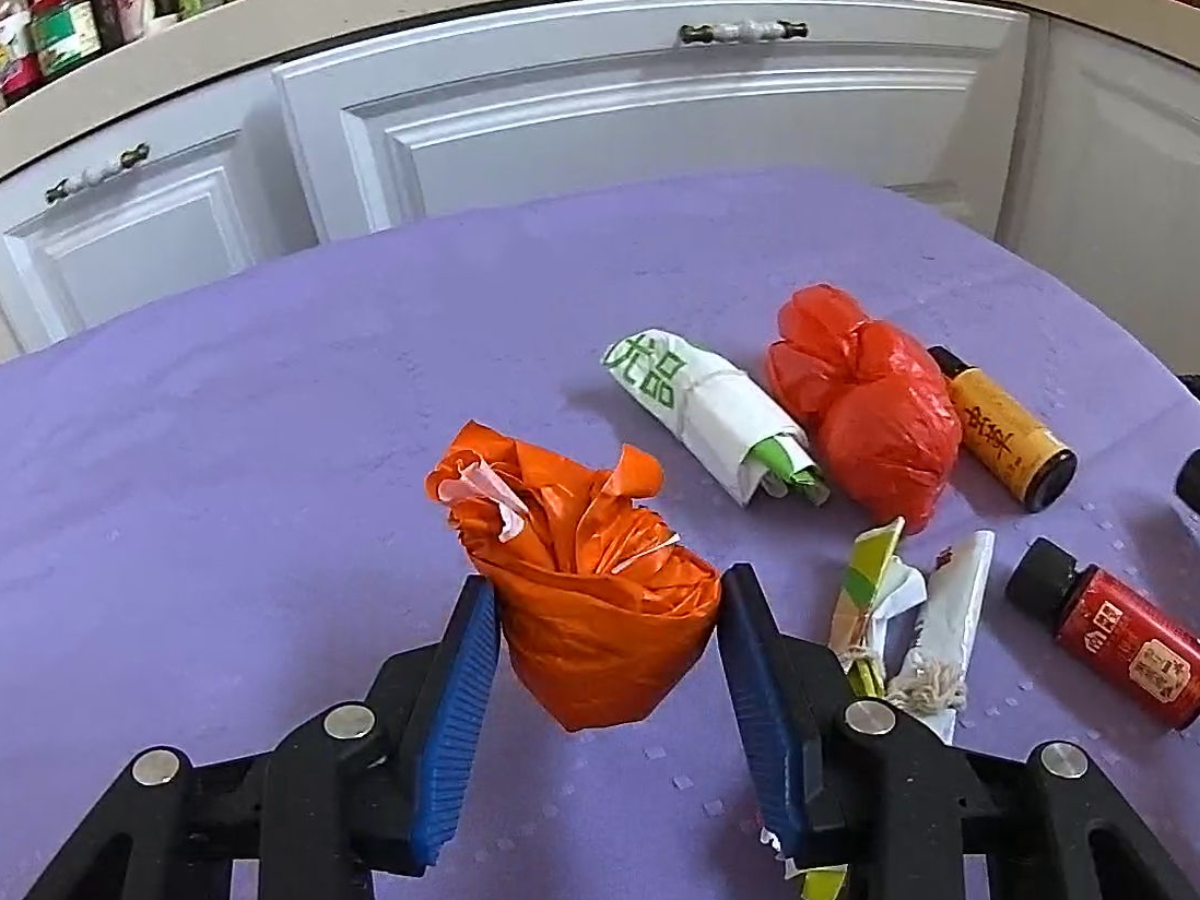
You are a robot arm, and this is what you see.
Camera depth of the rolled white wrapper relative to the crumpled orange plastic bag at <588, 579>: farther.
Toward the crumpled orange plastic bag at <588, 579>, the rolled white wrapper must move in the image in this vertical direction: down.
